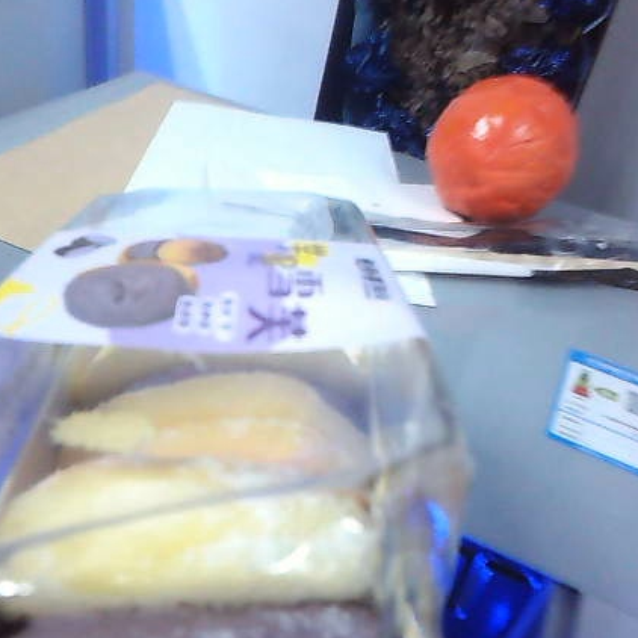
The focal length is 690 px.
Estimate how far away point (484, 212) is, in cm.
37.1
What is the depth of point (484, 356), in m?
0.294
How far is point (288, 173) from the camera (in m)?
0.408
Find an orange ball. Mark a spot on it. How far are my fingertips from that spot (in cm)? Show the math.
Where the fingertips would meet: pixel (200, 594), depth ≈ 9.6 cm
Orange ball: pixel (502, 147), depth ≈ 34.9 cm
Ahead = object depth - fingertip depth = 34.9 - 9.6 = 25.3 cm
Right of the fingertips ≈ 13.0 cm
Down from the fingertips ≈ -12.8 cm
Distance = √(ahead² + right² + down²) = √(25.3² + 13.0² + (-12.8)²) = 31.2 cm
